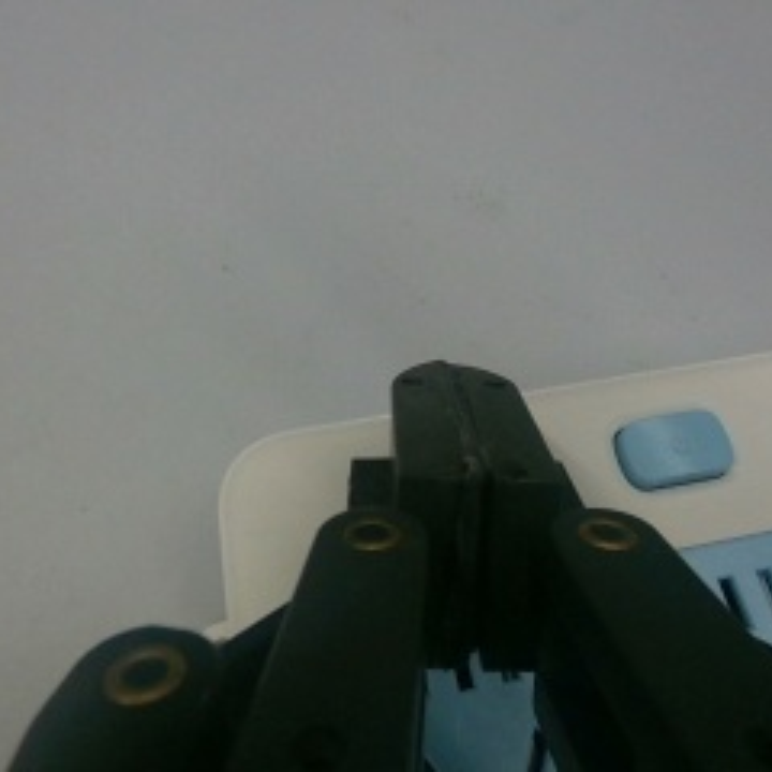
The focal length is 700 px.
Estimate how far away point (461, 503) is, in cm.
7.6
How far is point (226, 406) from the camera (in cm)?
14.9
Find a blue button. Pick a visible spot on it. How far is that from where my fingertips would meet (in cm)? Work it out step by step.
Where the fingertips would meet: at (440, 426), depth ≈ 11.2 cm
Blue button: at (673, 448), depth ≈ 11.3 cm
Ahead = object depth - fingertip depth = 11.3 - 11.2 = 0.1 cm
Right of the fingertips ≈ 3.8 cm
Down from the fingertips ≈ 0.4 cm
Total distance = √(ahead² + right² + down²) = √(0.1² + 3.8² + 0.4²) = 3.8 cm
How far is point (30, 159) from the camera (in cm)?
18.1
